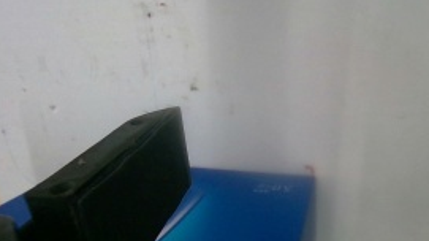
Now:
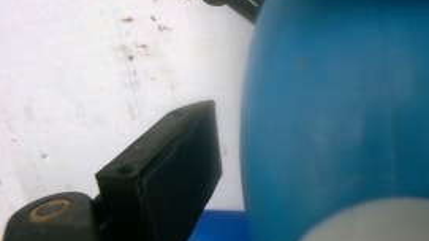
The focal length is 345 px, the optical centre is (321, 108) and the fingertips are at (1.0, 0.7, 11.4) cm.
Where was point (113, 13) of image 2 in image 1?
out of view
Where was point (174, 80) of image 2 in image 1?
[189, 39]
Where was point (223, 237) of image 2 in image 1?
[224, 191]
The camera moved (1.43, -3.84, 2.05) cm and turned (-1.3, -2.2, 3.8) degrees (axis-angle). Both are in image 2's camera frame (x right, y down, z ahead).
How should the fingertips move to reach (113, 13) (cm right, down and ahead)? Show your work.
In image 1: out of view, so can't triangulate
Estimated depth ≈ 28.3 cm
Right of the camera ≈ -17.3 cm
Down from the camera ≈ -7.8 cm
From the fingertips = (right, down, depth) - fingertips = (-17.3, -7.8, 28.3) - (1.0, 0.7, 11.4) = (-18.3, -8.5, 16.9) cm
Between the fingers? no
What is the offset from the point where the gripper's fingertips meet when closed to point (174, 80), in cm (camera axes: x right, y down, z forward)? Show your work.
In image 1: (189, 39)
Lens distortion: small
With the camera's turn undone = (189, 39) rotated by (1.3, 2.2, -3.8) degrees = (199, 40)
Shift in y = 40 - 80 = -40 px
Pixels from centre = 40 - 108 = -68 px
Depth = (focal length * move down - pixels from centre * move ahead) / shift = (345 * (-3.84) - (-68) * 2.05) / (-40) = (-1324.8 - (-139.4)) / (-40) = -1185.4 / (-40) = 29.6 cm
Right of the camera = (x - centre x) * depth / focal length = (174 - 321) * 29.6 / 345 = -12.6 cm
Down from the camera = (y - centre y) * depth / focal length = (80 - 108) * 29.6 / 345 = -2.4 cm
From the fingertips = (right, down, depth) - fingertips = (-12.6, -2.4, 29.6) - (1.0, 0.7, 11.4) = (-13.6, -3.1, 18.2) cm
Between the fingers? no
